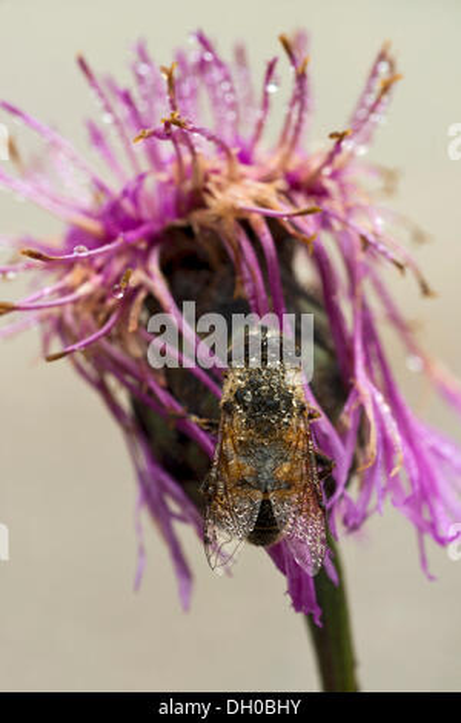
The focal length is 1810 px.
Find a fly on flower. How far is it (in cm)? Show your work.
Location: (265, 463)
Edge pixels: (265, 328), (268, 546)
Size in the image = sqrt((268 - 265)^2 + (546 - 328)^2) = 218 px
True size: about 1.2 cm
Distance = focal length * true size / size in the image = 1810 * 1.2 / 218 = 10.0 cm
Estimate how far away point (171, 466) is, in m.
0.109
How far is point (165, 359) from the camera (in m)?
0.106
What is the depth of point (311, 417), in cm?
10.1
